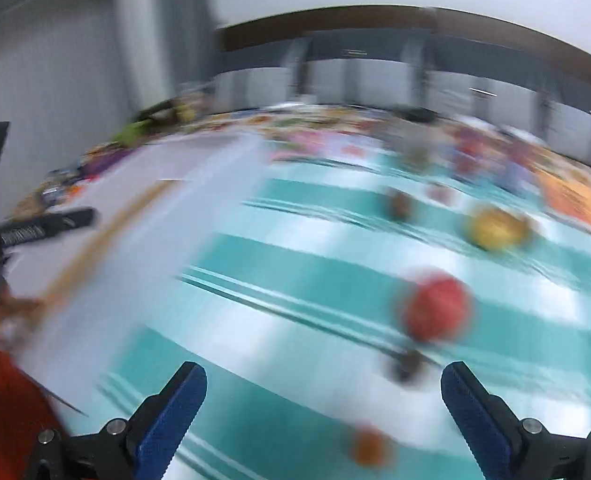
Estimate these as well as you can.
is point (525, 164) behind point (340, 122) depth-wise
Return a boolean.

False

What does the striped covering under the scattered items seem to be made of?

Woven fabric

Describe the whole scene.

Several blurry, roundish items, including a red one and a yellow one, are spread over a teal and white striped surface. A pale container stands on the left, and grey cushions and colourful patterned material can be seen at the back. Dark gripper fingers reach in from the bottom edge.

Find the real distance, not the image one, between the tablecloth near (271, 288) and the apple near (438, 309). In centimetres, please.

18.7 centimeters

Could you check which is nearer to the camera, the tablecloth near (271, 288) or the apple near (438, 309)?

The apple

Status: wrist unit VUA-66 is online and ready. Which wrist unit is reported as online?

The wrist unit reported as online is VUA-66.

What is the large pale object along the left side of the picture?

It looks like a white open box or bin.

